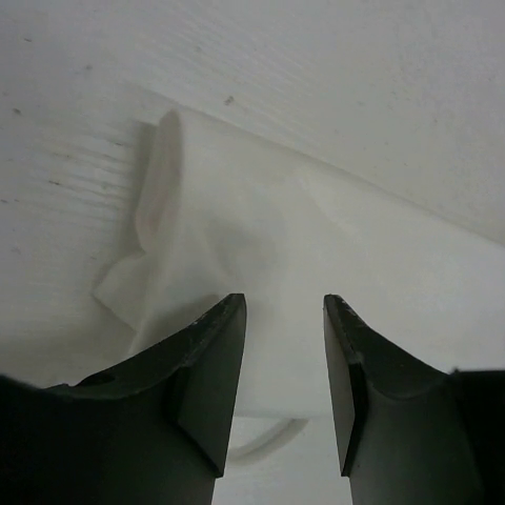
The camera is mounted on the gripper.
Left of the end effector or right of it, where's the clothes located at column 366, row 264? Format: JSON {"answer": "right"}
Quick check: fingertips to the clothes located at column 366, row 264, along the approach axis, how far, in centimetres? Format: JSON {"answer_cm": 5.2}
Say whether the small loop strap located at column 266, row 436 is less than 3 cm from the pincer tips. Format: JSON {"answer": false}
